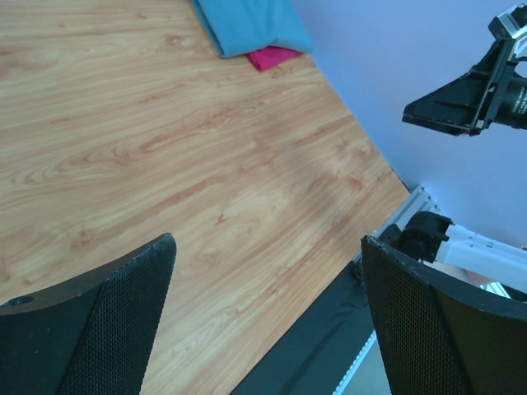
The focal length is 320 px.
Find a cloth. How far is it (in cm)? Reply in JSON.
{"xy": [240, 26], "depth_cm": 67.7}
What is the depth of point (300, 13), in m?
0.881
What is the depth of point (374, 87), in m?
0.840
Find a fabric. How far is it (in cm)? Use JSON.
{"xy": [266, 58], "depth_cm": 72.0}
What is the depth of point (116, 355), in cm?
9.3
